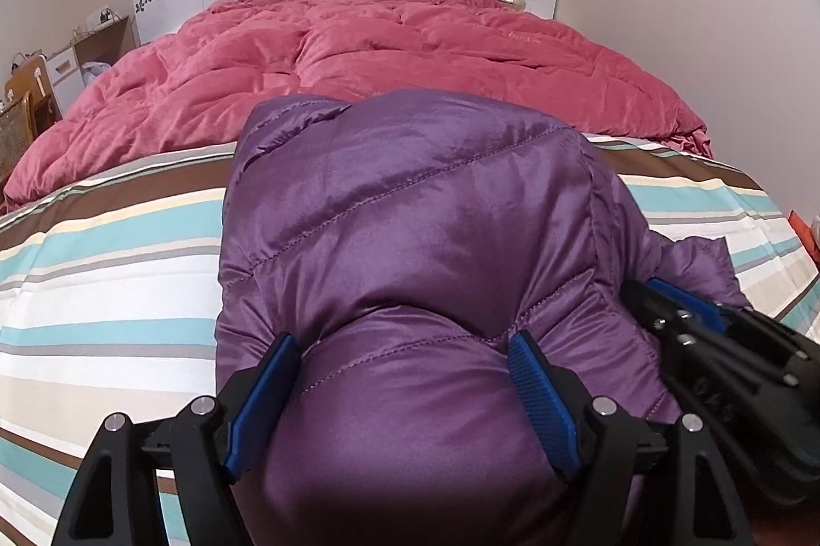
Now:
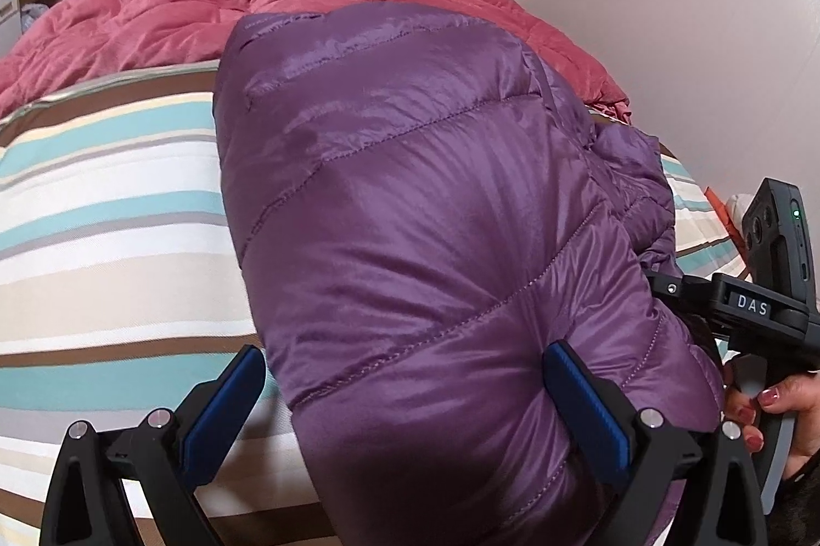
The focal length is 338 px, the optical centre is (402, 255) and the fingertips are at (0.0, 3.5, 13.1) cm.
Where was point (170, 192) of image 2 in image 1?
[179, 316]
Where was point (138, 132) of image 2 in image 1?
[157, 238]
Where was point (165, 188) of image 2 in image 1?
[174, 311]
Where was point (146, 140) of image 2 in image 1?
[163, 249]
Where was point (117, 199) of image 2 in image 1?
[132, 318]
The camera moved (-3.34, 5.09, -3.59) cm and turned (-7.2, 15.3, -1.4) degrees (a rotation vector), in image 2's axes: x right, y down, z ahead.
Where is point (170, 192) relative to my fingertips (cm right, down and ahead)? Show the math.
Match in image 1: (179, 316)
Lens distortion: large, but it has little effect on this depth
Corrected for the turn = (179, 316) rotated by (7.2, -15.3, 1.4) degrees = (21, 275)
Parallax in x = 21 - 170 = -149 px
Pixels from centre = 21 - 402 = -381 px
Depth = (focal length · move right - pixels from centre · move ahead) / parallax = (338 · (-3.34) - (-381) · (-3.59)) / (-149) = (-1128.92 - 1367.79) / (-149) = -2496.71 / (-149) = 16.8 cm
Right of the camera ≈ -14.1 cm
Down from the camera ≈ -3.9 cm
Offset = (right, down, depth) - fingertips = (-14.1, -3.9, 16.8) - (0.0, 3.5, 13.1) = (-14.1, -7.4, 3.7) cm
Between the fingers? no
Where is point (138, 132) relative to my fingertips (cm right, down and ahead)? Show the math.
Match in image 1: (157, 238)
Lens distortion: too large to triangulate
Depth by eye ≈ 17.7 cm
Right of the camera ≈ -19.2 cm
Down from the camera ≈ -8.9 cm
Offset = (right, down, depth) - fingertips = (-19.2, -8.9, 17.7) - (0.0, 3.5, 13.1) = (-19.2, -12.4, 4.6) cm
Between the fingers? no
